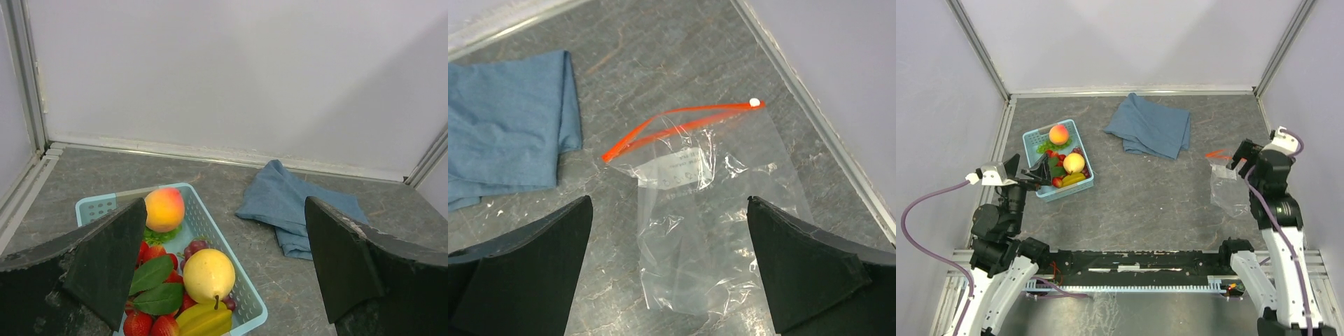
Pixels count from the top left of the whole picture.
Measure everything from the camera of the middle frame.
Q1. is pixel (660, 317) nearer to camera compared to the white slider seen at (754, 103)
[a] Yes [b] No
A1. [a]

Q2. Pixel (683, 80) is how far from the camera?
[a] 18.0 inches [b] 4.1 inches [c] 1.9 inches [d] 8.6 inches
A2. [a]

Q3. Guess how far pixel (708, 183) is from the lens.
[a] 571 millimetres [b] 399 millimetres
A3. [b]

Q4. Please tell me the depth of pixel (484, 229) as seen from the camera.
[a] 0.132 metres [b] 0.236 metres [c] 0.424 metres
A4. [c]

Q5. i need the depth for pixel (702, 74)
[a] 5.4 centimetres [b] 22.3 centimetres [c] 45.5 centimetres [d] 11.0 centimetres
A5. [c]

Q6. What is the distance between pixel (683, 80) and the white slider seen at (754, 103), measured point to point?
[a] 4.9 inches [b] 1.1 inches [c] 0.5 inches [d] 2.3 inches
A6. [a]

